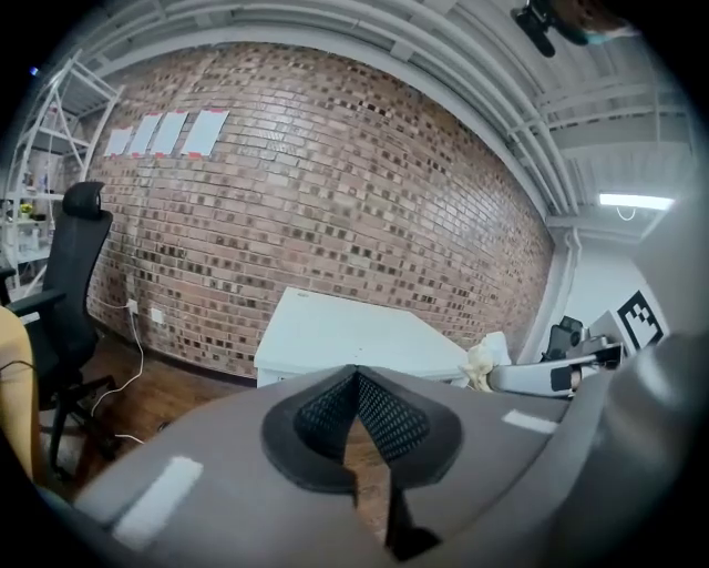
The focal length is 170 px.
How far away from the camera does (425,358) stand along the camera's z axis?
0.506 metres

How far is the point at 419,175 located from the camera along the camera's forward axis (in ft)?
3.027

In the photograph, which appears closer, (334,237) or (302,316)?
(302,316)

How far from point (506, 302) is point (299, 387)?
226.2 centimetres

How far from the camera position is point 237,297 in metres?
0.804

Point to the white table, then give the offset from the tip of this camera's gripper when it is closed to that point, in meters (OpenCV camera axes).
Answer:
(355, 334), offset (-0.001, 0.123, 0.444)

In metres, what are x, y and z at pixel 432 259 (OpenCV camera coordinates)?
(0.544, -0.164, 1.073)

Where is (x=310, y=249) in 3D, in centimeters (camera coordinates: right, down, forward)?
(-22.4, -17.9, 85.8)

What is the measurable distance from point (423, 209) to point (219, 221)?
118.7 centimetres

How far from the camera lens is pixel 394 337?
0.616 m

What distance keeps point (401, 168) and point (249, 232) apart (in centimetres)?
94.6

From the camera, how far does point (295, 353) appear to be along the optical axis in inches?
14.23

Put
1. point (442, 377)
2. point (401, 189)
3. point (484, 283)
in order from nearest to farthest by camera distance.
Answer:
point (442, 377) → point (401, 189) → point (484, 283)

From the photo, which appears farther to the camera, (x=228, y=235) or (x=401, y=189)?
(x=401, y=189)

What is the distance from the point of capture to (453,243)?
109.8cm

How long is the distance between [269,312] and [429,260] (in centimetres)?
105.0

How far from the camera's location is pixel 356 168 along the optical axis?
82.0 centimetres

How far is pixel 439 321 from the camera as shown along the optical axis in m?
1.212
